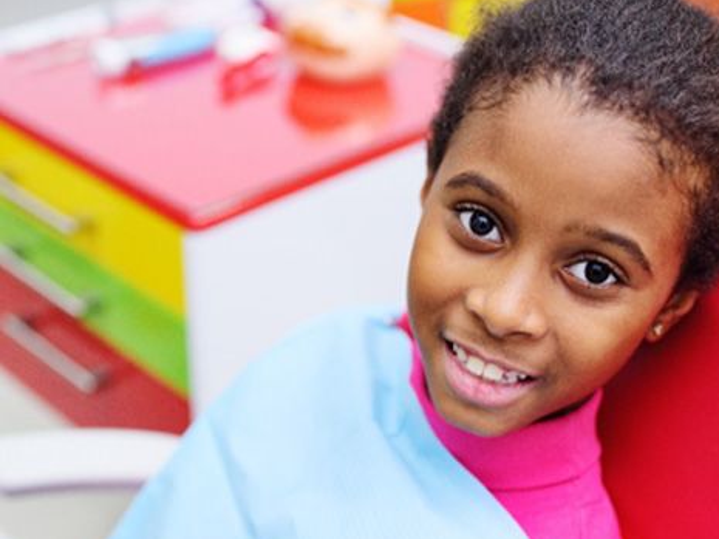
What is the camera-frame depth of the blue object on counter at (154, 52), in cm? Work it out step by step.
Opposite edges: (93, 60), (216, 42)
Physical size across the line of sight ≈ 15.3 cm
Apparent size = √((216 − 93)² + (60 − 42)²) = 124 px
Focal length ≈ 1190 px
Distance = focal length × physical size / apparent size = 1190 × 15.3 / 124 = 146.8 cm
